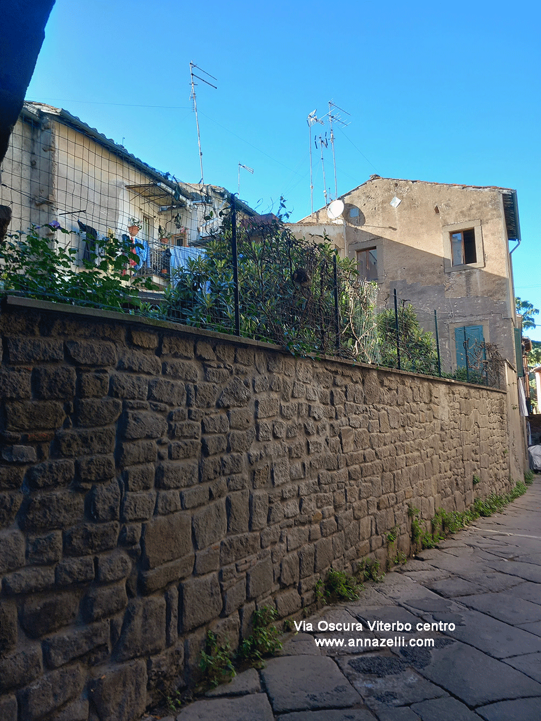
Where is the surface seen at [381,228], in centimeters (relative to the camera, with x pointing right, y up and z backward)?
(342, 406, -1570)

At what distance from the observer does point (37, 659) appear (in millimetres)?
2107

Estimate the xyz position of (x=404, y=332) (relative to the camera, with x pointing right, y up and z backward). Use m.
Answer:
(1.81, 0.38, -6.88)

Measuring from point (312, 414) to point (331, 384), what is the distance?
18.0 inches

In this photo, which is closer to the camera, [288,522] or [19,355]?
[19,355]

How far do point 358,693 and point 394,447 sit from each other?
3.09 m

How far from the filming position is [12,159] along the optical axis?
246 cm

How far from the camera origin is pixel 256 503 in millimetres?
3518

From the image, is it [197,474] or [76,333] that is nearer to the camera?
[76,333]

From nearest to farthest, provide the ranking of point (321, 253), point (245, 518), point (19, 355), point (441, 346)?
1. point (19, 355)
2. point (245, 518)
3. point (321, 253)
4. point (441, 346)

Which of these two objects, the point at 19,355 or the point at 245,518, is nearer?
the point at 19,355

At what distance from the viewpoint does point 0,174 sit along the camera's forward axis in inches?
89.3

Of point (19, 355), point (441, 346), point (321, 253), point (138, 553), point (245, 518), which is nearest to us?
point (19, 355)

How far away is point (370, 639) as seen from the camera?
141 inches

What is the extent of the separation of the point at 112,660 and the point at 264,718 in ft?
2.69

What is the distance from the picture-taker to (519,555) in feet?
19.5

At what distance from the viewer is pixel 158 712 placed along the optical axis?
8.41ft

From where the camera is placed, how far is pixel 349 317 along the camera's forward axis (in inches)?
215

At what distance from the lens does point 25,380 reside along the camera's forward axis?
2189 millimetres

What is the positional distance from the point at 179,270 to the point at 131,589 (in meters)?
2.03

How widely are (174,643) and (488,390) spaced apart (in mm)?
8839

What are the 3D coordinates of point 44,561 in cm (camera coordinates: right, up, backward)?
(-97, -86, -218)

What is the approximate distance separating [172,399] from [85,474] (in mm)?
685
